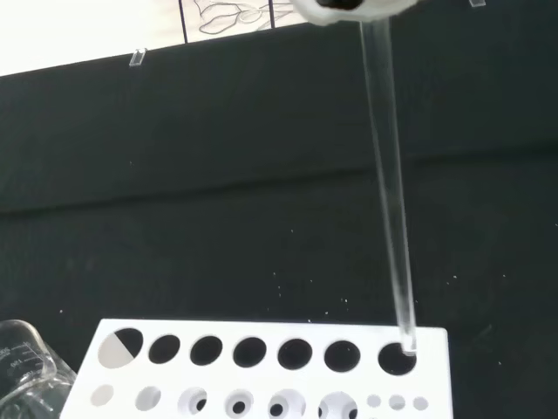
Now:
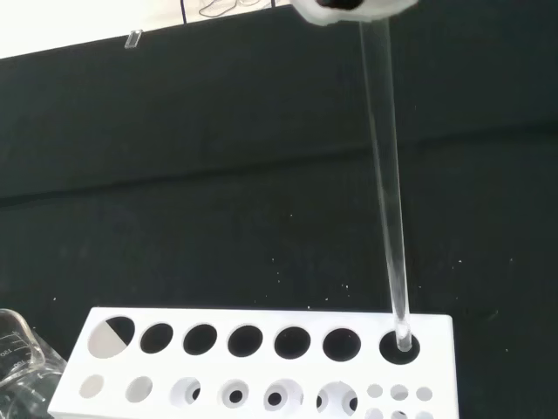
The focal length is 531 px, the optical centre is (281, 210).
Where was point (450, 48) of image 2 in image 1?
[445, 70]
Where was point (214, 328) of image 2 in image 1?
[219, 340]
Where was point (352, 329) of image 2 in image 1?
[352, 341]
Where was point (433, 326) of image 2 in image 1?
[429, 339]
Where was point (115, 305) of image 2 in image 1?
[123, 318]
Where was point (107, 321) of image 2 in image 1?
[116, 333]
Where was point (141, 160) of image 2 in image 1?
[146, 176]
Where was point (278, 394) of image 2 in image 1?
[280, 406]
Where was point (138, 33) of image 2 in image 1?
[142, 52]
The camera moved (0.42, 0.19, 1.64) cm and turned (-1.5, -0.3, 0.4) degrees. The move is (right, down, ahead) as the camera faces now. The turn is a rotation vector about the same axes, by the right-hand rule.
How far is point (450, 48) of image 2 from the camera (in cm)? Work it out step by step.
Same point in image 1: (445, 70)
Lens distortion: small
With the camera's turn undone = (445, 70) rotated by (1.5, 0.3, -0.4) degrees = (448, 54)
Shift in y = 54 - 48 = 6 px, too small to triangulate
Depth: about 62.5 cm
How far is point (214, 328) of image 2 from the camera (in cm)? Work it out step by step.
Same point in image 1: (219, 340)
Lens distortion: small
With the camera's turn undone = (219, 340) rotated by (1.5, 0.3, -0.4) degrees = (223, 326)
Shift in x = 223 - 214 = 9 px, too small to triangulate
Depth: about 33.7 cm
